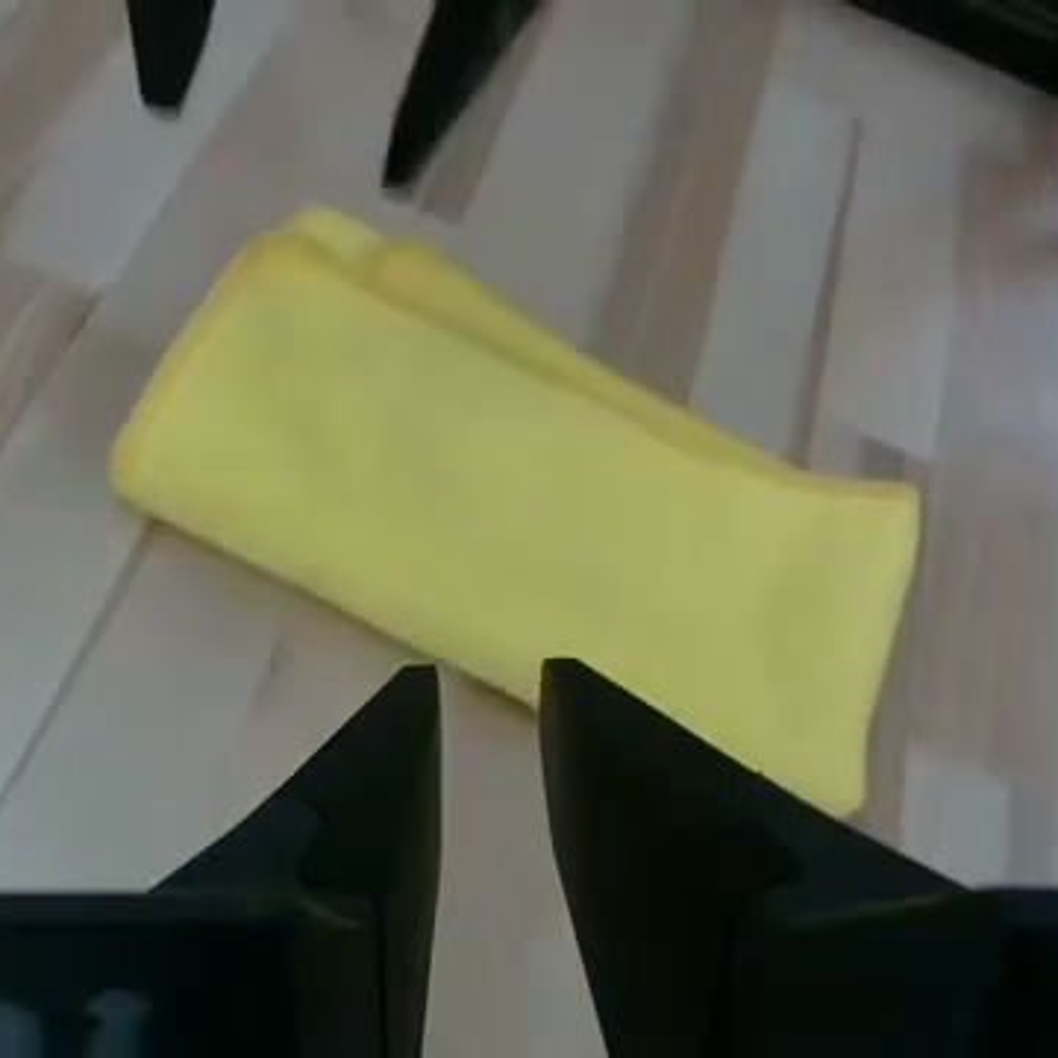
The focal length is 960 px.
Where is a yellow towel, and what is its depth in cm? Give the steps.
Location: (377, 439)
Opposite edges: (187, 331), (879, 675)
Size in pixels = sqrt((879 - 187)^2 + (675 - 331)^2) = 773 px
Actual size ≈ 20.4 cm
Distance = focal length * actual size / size in pixels = 960 * 20.4 / 773 = 25.3 cm
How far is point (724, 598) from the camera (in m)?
0.253
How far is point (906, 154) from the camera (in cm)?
38.5
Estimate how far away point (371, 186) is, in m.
0.318
